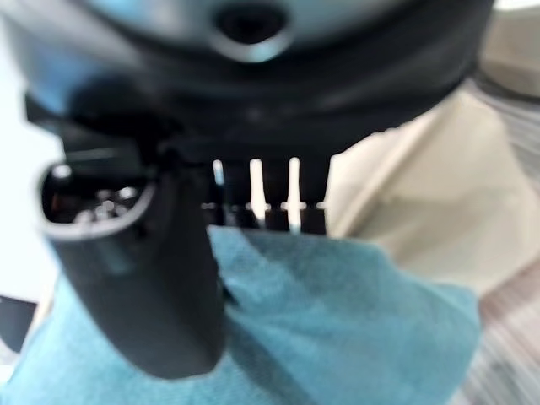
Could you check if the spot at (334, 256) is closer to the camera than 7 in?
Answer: yes
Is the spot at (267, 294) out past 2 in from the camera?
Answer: yes
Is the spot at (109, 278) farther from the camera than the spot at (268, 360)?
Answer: no
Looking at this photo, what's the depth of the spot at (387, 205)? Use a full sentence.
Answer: The camera depth at the spot at (387, 205) is 12.3 in.
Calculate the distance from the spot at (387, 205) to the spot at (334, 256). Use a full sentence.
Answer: A straight line from the spot at (387, 205) to the spot at (334, 256) would be 9.3 in long.
